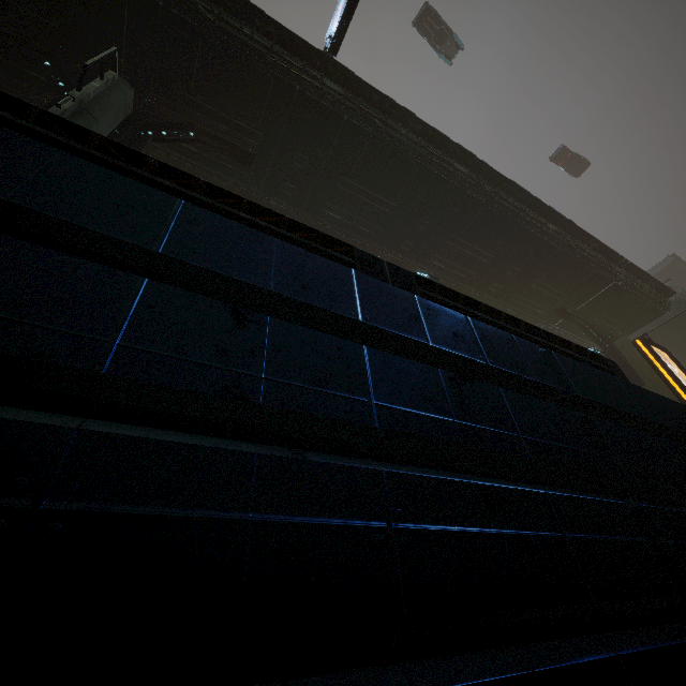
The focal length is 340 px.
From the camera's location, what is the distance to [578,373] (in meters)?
4.42

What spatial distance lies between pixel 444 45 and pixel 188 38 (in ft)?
81.2

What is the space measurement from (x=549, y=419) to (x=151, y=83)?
14.4m

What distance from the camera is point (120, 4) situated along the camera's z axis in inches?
380

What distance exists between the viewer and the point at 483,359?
11.2ft

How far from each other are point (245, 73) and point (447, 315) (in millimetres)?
11944

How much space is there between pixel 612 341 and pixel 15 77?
29.7m

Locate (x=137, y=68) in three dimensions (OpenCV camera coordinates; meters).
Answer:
(-6.41, -8.59, 10.72)

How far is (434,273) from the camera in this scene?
1780 centimetres

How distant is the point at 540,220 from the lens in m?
16.3

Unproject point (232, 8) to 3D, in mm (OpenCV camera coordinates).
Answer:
(-3358, -10139, 10383)

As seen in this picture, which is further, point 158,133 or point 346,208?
point 346,208

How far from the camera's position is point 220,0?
10281 mm

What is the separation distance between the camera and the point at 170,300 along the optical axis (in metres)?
2.00

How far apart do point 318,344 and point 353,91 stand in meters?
13.4

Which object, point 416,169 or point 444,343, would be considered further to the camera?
point 416,169

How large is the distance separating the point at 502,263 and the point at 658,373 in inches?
315

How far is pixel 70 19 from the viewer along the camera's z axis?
9.80 metres

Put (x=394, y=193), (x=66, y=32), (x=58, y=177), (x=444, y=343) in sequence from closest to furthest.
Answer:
(x=58, y=177) → (x=444, y=343) → (x=66, y=32) → (x=394, y=193)

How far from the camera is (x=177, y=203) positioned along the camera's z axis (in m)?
2.57

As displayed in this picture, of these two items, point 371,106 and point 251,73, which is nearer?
point 251,73

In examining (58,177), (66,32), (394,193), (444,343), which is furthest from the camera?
(394,193)

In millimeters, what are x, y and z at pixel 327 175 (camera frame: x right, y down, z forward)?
(-617, -6663, 13625)
